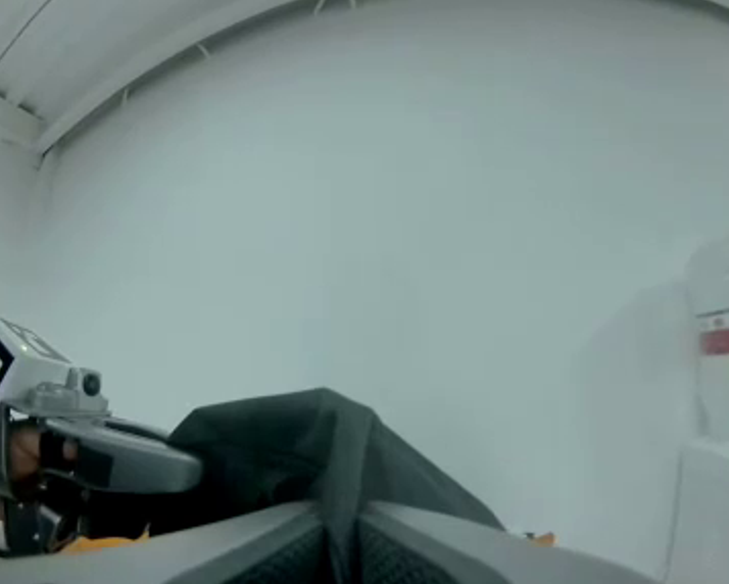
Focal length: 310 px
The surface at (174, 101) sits 52.0 inches from the camera.
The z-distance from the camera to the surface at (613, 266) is 29.7 inches.
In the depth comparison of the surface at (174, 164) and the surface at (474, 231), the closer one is the surface at (474, 231).
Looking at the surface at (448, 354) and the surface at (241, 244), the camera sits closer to the surface at (448, 354).
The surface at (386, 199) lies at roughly 36.8 inches from the camera.
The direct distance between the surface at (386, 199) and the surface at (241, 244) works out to 19.6 inches.
